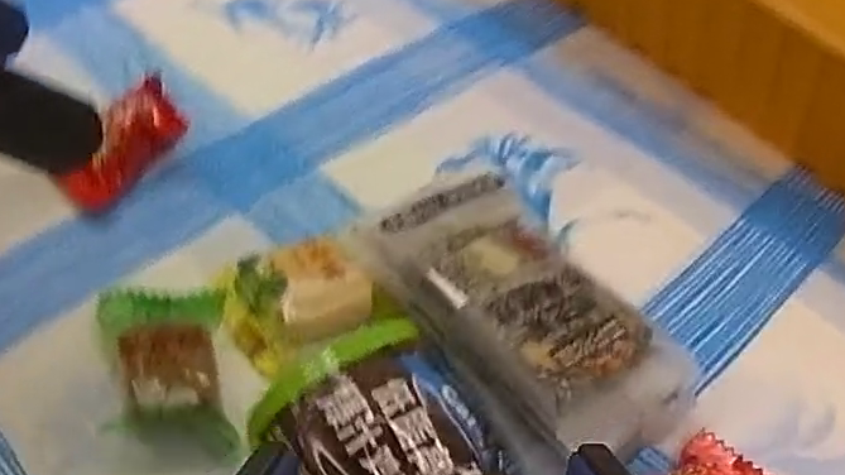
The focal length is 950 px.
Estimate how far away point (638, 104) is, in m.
0.300
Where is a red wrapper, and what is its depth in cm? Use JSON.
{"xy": [709, 461], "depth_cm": 19.2}
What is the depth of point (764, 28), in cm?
25.7
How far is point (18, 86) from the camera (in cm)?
18.2
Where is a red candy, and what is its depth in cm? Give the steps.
Position in the image: (140, 125)
Endpoints: (68, 194), (169, 101)
Size in pixels = sqrt((169 - 68)^2 + (194 - 101)^2) = 137 px
Actual size ≈ 3.7 cm
Depth = focal length * actual size / size in pixels = 950 * 3.7 / 137 = 25.7 cm
